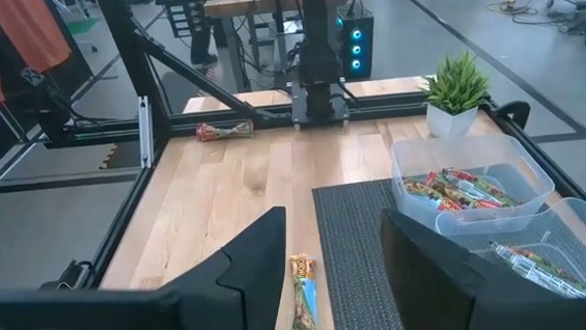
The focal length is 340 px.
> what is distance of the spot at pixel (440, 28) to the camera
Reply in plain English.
I'd estimate 3.38 meters.
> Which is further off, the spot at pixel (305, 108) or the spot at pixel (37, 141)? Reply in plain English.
The farther one is the spot at pixel (37, 141).
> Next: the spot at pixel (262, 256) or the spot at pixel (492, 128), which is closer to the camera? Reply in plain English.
Should be the spot at pixel (262, 256).
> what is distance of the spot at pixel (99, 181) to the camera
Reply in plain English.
2.02 meters from the camera.
